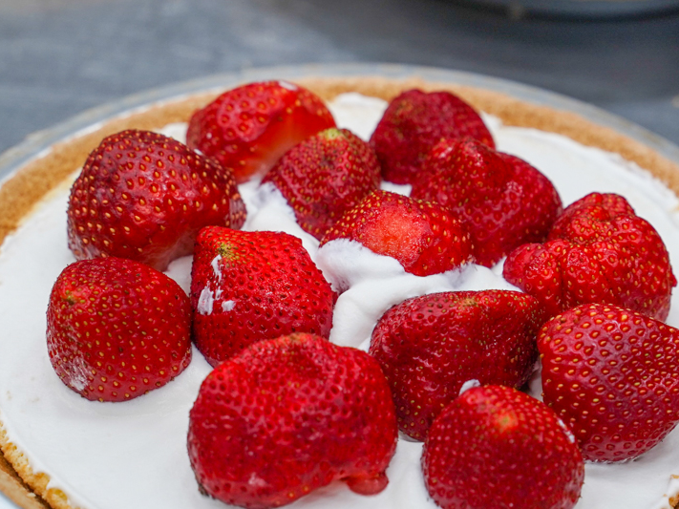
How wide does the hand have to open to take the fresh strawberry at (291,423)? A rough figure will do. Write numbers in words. five centimetres
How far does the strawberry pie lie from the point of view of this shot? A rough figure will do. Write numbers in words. thirty-two centimetres
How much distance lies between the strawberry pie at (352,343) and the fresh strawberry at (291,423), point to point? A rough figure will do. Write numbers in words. five centimetres
